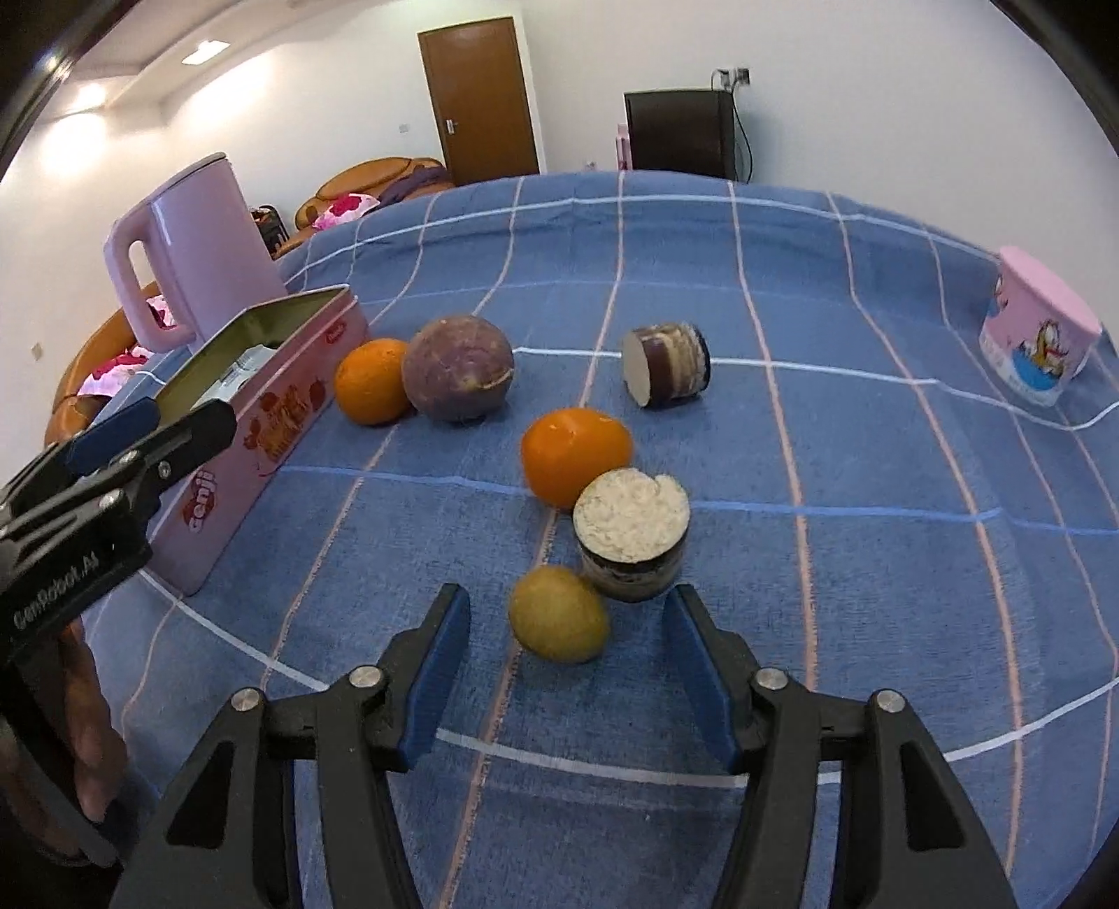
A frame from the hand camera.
Prompt: If objects were handed over in order from the top of the image to the bottom, which of the small yellow-green fruit seen at <557, 617> or the orange seen at <568, 446> would be handed over last?
Response: the small yellow-green fruit

Prompt: With scissors working up from the picture's bottom, which of the small yellow-green fruit seen at <557, 617> or the orange seen at <568, 446> do they reach first?
Response: the small yellow-green fruit

